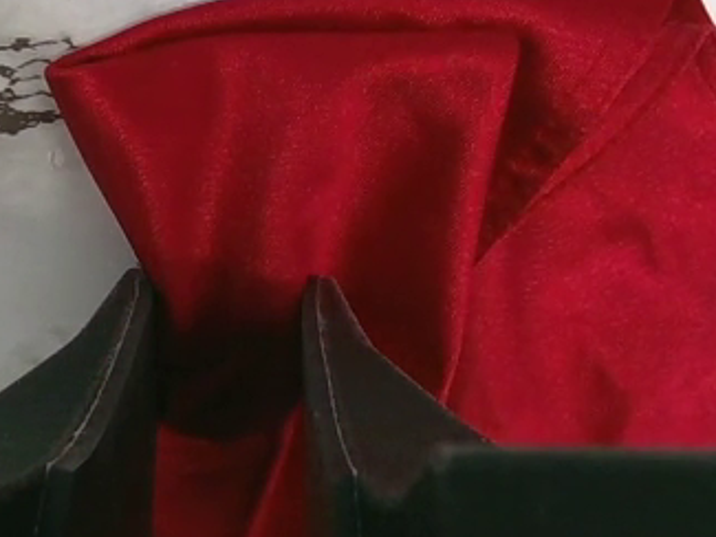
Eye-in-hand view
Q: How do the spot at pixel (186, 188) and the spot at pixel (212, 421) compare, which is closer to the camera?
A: The spot at pixel (186, 188).
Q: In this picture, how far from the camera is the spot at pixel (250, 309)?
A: 15.4 centimeters.
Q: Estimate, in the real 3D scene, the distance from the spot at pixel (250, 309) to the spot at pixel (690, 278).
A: 11.5 centimeters.
